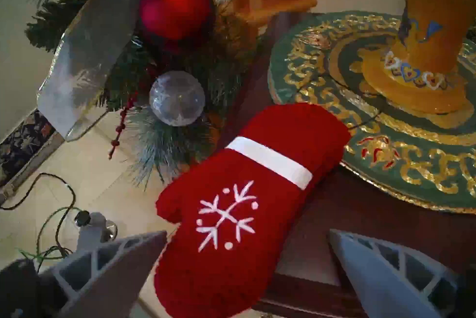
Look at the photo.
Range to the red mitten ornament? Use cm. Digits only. 11.2
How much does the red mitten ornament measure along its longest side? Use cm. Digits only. 12.3
